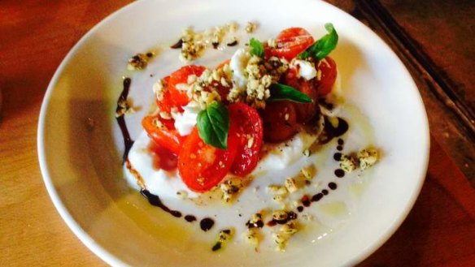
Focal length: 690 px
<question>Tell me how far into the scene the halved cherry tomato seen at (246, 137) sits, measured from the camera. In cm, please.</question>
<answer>38.9</answer>
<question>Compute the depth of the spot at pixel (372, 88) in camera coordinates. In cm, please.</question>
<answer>42.6</answer>
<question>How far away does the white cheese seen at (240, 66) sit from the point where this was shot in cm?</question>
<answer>39.9</answer>
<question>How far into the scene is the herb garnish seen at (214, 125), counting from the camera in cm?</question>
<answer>36.7</answer>
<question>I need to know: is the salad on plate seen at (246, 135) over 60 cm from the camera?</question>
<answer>no</answer>
